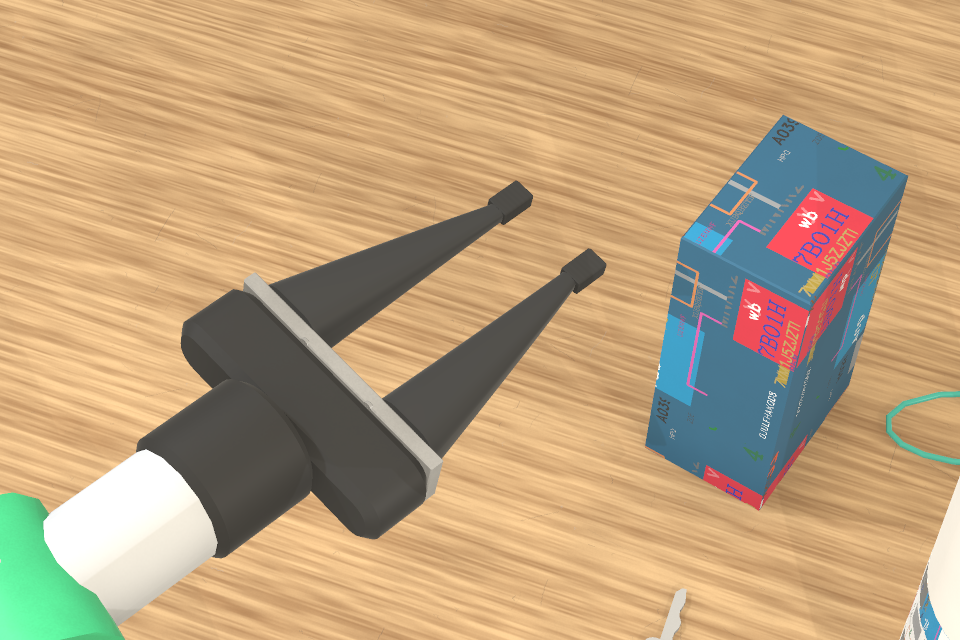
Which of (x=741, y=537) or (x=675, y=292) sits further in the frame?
(x=741, y=537)

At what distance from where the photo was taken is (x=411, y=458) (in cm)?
78.6

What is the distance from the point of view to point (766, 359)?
0.977 m

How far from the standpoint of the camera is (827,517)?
105.6 cm

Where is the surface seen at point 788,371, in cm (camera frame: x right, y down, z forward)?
(13.4, 2.2, 97.4)

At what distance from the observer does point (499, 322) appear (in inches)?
32.61

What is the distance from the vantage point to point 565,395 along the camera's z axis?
43.08 inches

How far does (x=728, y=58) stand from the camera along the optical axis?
124.6 cm

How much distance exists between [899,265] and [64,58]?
463 mm

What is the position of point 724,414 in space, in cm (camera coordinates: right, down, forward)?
(11.1, 4.3, 102.1)

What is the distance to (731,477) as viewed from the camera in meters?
1.051

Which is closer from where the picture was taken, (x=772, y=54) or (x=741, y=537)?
(x=741, y=537)

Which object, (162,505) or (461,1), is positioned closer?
(162,505)

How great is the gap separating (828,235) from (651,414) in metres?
0.142

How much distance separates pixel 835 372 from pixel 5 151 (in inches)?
17.69

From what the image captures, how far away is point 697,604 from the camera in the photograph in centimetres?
102.3

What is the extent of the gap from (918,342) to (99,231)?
0.419 metres
